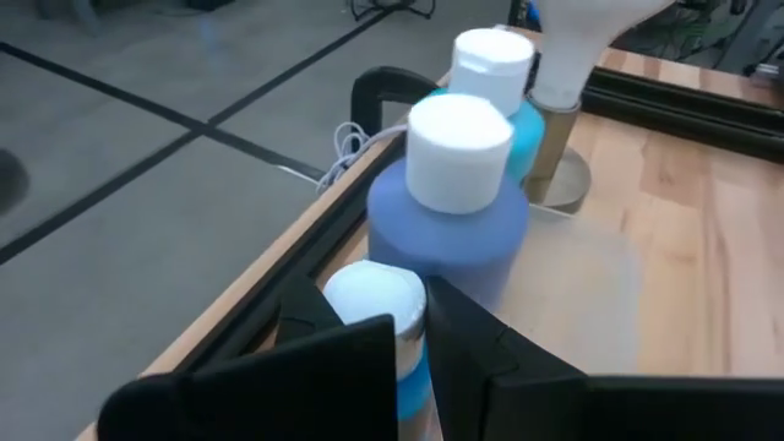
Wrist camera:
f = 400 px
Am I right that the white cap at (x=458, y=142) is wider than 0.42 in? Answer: Yes
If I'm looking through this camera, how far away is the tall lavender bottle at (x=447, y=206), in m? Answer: ~0.107 m
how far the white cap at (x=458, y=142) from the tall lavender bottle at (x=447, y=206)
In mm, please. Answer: ~19 mm
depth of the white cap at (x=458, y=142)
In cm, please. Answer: ~9.5 cm
